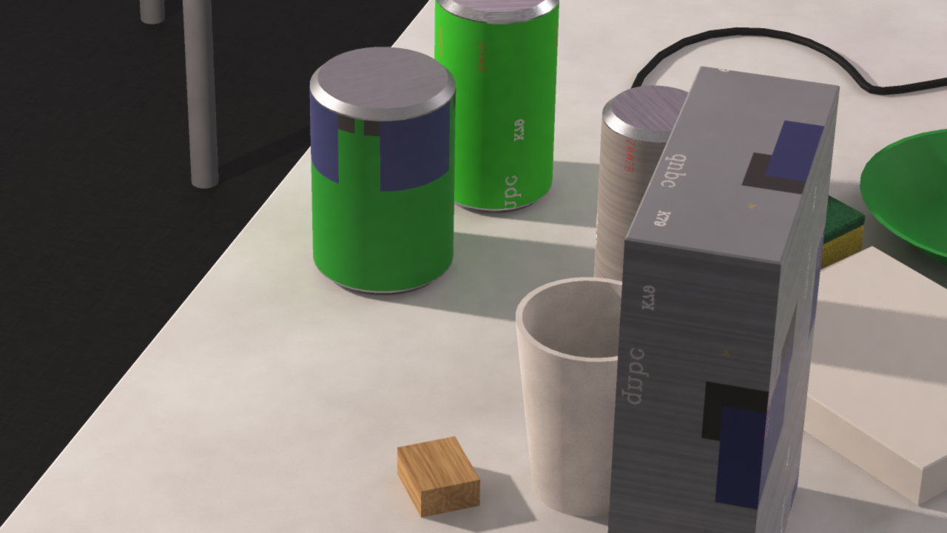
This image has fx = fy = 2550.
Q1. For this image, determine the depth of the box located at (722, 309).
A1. 97.1 cm.

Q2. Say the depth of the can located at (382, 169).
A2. 127.4 cm.

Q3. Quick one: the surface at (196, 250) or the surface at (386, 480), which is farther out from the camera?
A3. The surface at (196, 250).

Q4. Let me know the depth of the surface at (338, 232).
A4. 130.2 cm.

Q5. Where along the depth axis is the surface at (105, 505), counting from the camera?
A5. 116.6 cm.

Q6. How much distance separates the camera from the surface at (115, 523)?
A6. 115.5 cm.

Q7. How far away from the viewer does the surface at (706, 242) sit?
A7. 96.5 cm.

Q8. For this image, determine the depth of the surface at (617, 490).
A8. 102.9 cm.

